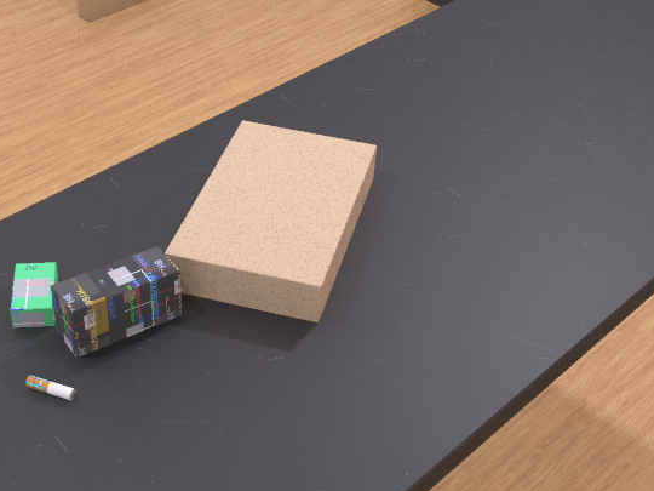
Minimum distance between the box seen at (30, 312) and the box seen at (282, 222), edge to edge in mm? 104 mm
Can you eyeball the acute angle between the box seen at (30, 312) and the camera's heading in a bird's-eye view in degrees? 11°
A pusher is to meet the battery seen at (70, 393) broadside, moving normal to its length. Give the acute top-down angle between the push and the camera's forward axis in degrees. 19°
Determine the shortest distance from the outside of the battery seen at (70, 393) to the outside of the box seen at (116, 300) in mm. 40 mm
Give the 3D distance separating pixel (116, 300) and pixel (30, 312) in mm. 90 mm
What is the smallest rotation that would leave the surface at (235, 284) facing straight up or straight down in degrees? 90°
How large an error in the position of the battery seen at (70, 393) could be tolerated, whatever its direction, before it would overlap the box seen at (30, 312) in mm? 70 mm
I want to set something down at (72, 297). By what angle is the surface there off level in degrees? 0°
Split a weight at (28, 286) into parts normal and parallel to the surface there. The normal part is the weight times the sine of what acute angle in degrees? 90°
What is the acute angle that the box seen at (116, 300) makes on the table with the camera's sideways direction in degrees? 36°
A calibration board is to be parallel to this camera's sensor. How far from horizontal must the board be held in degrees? 51°
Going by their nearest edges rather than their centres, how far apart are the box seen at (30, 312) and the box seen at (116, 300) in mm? 7 mm
